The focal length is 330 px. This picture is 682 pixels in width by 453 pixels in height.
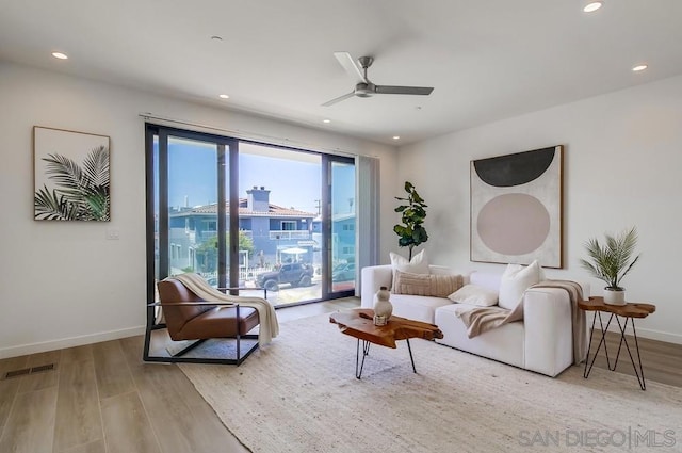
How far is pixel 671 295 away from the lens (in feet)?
11.4

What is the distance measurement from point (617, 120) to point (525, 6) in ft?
8.07

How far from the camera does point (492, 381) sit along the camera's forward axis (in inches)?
103

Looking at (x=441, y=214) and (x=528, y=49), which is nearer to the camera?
(x=528, y=49)

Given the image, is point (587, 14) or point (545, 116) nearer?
point (587, 14)

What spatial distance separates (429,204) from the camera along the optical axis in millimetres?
5879

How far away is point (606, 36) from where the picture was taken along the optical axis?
266 centimetres

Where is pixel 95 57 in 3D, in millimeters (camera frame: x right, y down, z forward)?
(-2273, -1568, 3008)

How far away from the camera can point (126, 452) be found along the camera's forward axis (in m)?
1.81

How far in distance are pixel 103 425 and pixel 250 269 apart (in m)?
2.94

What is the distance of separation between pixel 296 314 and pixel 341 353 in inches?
62.8

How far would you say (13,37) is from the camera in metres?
2.69

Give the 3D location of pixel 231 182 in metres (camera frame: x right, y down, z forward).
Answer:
(-1.53, -0.61, 4.55)

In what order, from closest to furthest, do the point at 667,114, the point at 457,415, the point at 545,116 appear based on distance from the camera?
the point at 457,415
the point at 667,114
the point at 545,116

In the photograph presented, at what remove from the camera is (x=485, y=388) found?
250 centimetres

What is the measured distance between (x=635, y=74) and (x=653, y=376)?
294 centimetres

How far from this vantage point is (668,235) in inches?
137

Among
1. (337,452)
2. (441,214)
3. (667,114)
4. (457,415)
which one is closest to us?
(337,452)

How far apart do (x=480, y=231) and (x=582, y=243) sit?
4.31 ft

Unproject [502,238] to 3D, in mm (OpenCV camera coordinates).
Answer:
(2387, 173, 4805)

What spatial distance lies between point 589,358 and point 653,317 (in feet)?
4.20

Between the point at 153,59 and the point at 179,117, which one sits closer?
the point at 153,59

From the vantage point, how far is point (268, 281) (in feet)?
17.0
